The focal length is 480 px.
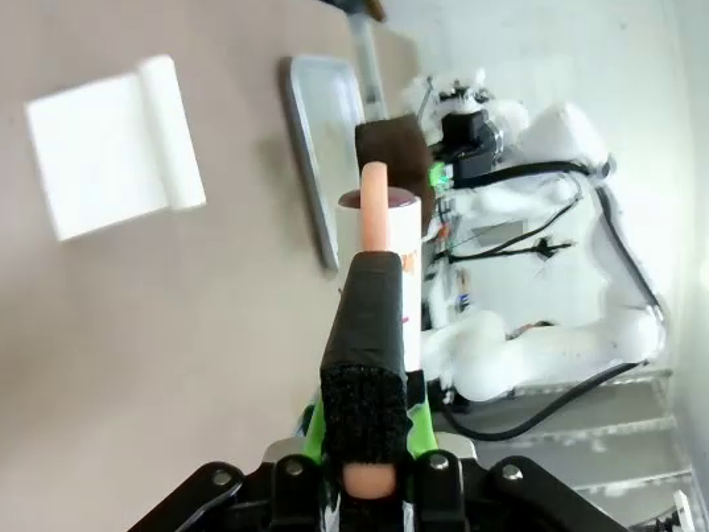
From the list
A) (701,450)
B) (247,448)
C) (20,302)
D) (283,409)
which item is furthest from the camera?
(701,450)

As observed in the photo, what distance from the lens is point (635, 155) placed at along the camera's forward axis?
3.25m

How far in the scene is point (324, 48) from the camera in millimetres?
852

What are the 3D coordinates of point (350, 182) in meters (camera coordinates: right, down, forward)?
(-0.007, -0.160, 0.912)

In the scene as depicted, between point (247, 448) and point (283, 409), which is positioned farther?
point (283, 409)

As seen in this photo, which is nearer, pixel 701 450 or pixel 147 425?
pixel 147 425

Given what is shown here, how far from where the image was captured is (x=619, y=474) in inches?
120.38

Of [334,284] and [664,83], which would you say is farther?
[664,83]

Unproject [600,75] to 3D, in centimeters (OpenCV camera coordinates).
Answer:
(189.4, -143.3, 312.9)

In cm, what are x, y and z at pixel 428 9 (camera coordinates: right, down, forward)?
(59.9, -200.1, 335.6)

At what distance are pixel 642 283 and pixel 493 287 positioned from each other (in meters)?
3.34

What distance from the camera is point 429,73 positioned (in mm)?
3551

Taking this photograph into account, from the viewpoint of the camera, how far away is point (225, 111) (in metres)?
0.52

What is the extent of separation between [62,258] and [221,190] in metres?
0.23

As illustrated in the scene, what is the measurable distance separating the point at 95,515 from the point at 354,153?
31.78 inches

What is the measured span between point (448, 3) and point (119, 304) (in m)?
3.71

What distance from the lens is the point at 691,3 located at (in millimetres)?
2323

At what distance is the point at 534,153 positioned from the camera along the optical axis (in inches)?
28.71

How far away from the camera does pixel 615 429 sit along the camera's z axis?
350.9 centimetres

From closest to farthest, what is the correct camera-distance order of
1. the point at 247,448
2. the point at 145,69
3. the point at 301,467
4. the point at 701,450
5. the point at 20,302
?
the point at 301,467
the point at 20,302
the point at 145,69
the point at 247,448
the point at 701,450

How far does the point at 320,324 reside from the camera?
0.73 metres

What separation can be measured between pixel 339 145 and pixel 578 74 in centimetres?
314.6

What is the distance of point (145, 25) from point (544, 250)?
8.544ft
